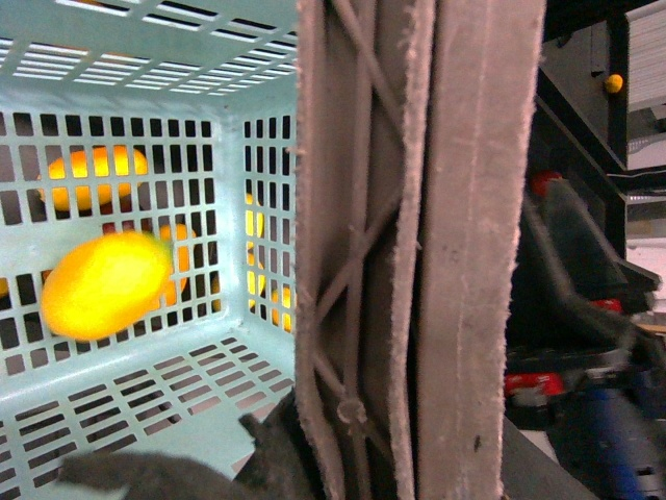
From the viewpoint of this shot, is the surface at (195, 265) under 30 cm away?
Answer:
nope
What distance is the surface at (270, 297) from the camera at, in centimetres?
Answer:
35.4
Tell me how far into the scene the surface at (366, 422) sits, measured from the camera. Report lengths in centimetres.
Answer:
7.4
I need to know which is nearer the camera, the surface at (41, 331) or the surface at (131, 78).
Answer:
surface at (131, 78)
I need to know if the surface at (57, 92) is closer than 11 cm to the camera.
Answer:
nope
